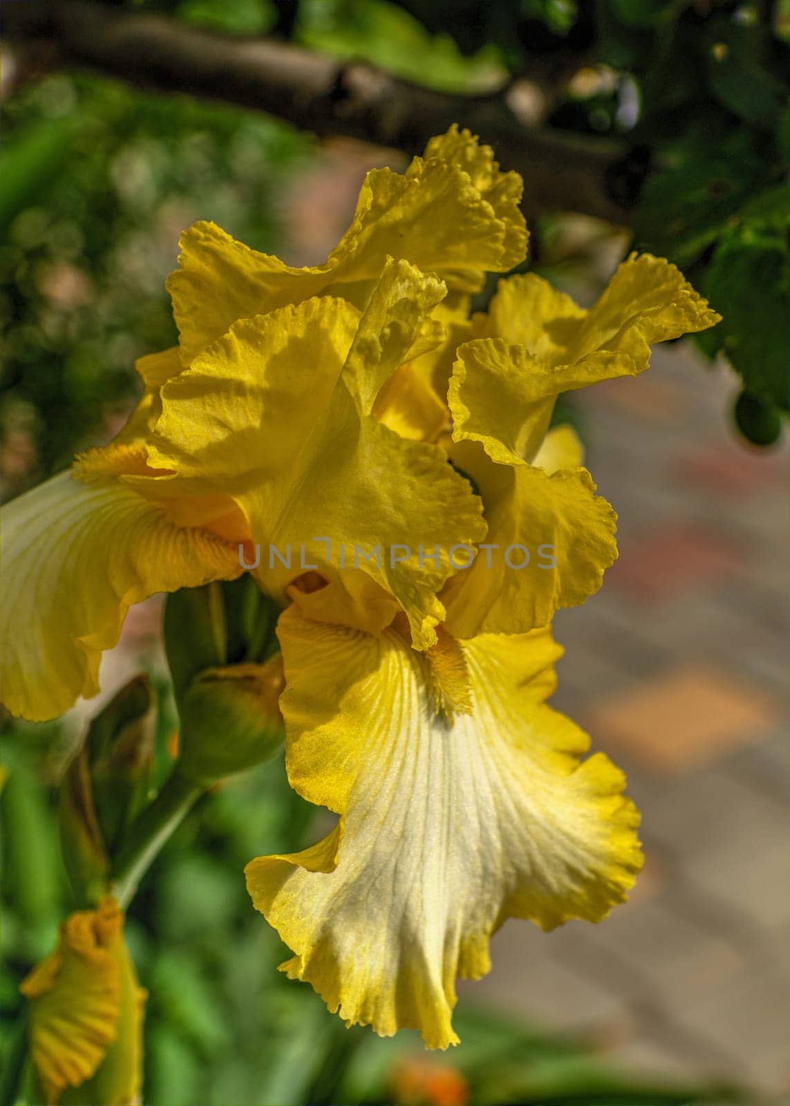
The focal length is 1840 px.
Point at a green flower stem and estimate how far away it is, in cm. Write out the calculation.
Pixel: (152, 833)
Edges: (115, 897), (187, 778)
Apparent span = √((187 - 115)² + (897 - 778)²) = 139 px
Real span ≈ 2.7 cm
Depth = focal length · real span / apparent span = 1840 · 2.7 / 139 = 35.7 cm
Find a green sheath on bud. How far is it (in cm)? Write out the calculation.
Pixel: (230, 720)
Edges: (189, 778), (278, 654)
Apparent span = √((278 - 189)² + (778 - 654)²) = 153 px
Real span ≈ 2.7 cm
Depth = focal length · real span / apparent span = 1840 · 2.7 / 153 = 32.5 cm
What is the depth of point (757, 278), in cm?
34.7
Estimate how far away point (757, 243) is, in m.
0.346
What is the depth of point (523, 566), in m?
0.319
